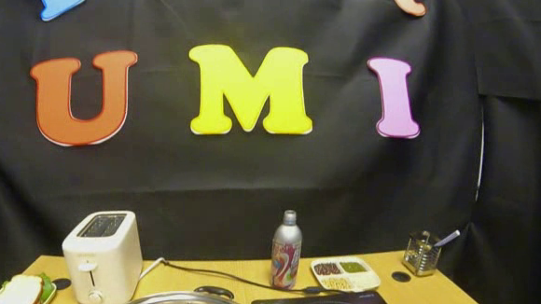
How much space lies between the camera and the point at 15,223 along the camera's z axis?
24.06 inches

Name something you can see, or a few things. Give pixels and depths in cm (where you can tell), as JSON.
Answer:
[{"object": "bottle", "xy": [286, 249], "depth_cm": 56.5}, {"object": "dark handle", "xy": [214, 290]}, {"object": "divided dish", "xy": [345, 272], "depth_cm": 62.2}, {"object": "white toaster", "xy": [101, 255], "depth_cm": 42.9}, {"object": "metal utensil holder", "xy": [420, 252], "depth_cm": 64.3}]

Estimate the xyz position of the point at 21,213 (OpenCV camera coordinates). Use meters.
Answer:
(-0.712, 0.162, 0.625)

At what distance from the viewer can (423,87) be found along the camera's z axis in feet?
2.92

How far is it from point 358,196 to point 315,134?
0.24 metres

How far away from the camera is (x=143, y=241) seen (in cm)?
74.5

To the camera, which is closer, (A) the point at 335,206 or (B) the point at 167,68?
(B) the point at 167,68

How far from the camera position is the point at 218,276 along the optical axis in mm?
619

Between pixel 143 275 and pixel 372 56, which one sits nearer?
pixel 143 275

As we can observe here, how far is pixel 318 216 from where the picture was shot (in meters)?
0.86

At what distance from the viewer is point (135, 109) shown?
0.74 meters

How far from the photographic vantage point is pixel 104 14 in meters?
0.69

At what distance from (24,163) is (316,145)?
2.771ft

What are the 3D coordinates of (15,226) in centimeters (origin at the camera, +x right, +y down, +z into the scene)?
(-74.0, 20.6, 61.1)

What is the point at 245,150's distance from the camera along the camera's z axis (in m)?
0.83

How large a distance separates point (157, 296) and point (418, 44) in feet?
3.65

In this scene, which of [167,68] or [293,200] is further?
[293,200]

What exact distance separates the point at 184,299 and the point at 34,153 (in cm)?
62.9
